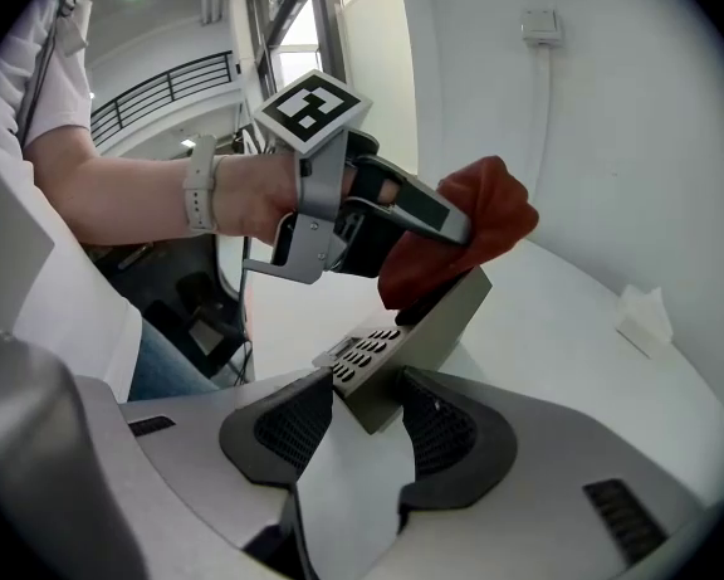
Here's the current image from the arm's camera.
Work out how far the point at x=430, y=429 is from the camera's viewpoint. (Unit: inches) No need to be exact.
About 3 in from the camera.
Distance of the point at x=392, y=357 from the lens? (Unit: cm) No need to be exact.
The depth is 11 cm.
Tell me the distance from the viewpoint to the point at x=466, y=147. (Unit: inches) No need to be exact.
Depth: 16 in.
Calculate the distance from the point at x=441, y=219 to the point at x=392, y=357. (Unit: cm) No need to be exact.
Looks like 10 cm.
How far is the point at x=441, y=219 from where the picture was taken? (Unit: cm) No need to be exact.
About 13 cm.
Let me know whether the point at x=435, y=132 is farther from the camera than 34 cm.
yes
